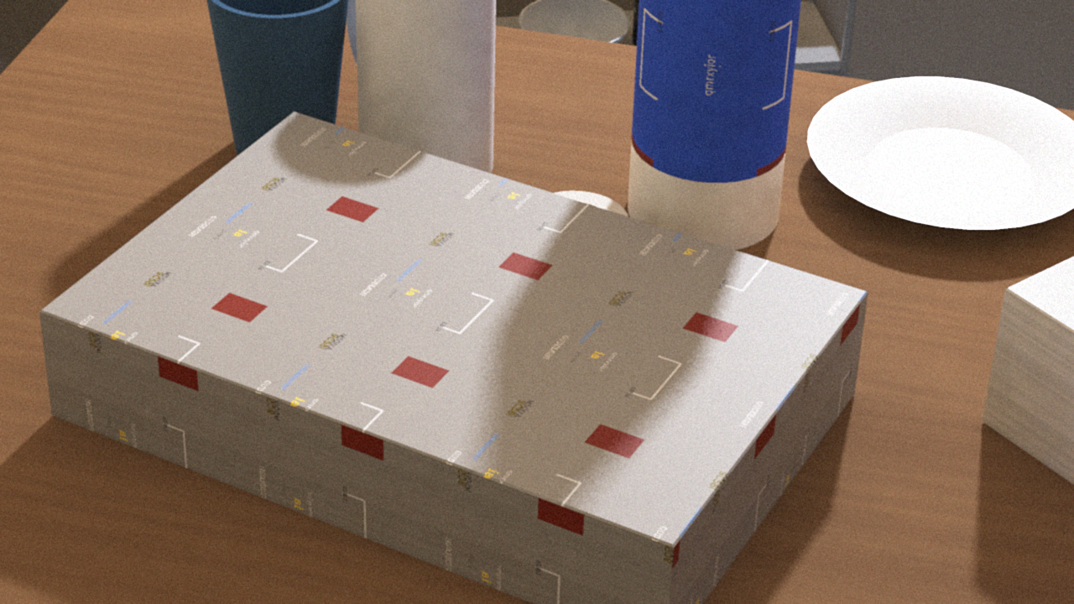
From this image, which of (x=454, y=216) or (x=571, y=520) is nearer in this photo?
(x=571, y=520)

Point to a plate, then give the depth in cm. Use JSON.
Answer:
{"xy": [947, 152], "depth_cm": 120.6}

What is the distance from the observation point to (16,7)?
10.273 feet

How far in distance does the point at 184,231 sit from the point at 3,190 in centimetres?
17.1

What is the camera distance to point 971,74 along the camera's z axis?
3047 mm

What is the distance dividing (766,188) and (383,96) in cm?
19.3

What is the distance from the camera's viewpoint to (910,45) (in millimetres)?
3107

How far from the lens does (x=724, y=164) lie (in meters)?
1.102

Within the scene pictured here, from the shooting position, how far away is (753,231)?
3.716 feet

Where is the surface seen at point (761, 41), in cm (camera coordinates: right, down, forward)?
(10.4, -12.0, 106.8)

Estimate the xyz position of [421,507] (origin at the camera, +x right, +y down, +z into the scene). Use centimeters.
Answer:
(-4.6, 8.2, 92.4)

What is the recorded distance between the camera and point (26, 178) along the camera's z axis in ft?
3.838

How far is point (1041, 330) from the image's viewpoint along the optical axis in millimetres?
974

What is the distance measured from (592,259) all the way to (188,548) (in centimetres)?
21.9

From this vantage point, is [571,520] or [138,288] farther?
[138,288]

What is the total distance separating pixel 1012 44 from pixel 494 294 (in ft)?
7.368

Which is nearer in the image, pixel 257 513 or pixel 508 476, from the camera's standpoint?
pixel 508 476

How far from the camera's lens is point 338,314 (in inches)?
38.67
